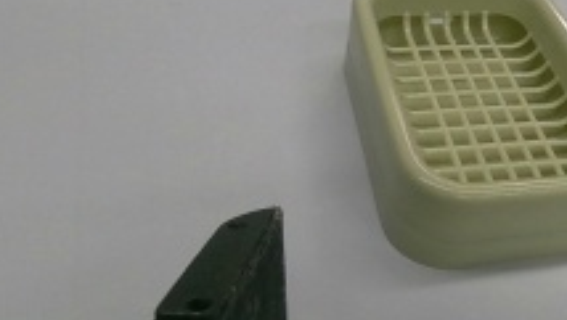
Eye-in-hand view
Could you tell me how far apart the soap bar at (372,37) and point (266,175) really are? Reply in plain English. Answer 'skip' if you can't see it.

skip

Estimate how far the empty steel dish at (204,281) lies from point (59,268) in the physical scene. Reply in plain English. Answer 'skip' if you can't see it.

skip

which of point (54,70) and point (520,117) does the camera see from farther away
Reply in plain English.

The more distant is point (54,70).

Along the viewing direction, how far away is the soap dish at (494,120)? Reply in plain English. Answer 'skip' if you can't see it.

I'd say 213 mm.

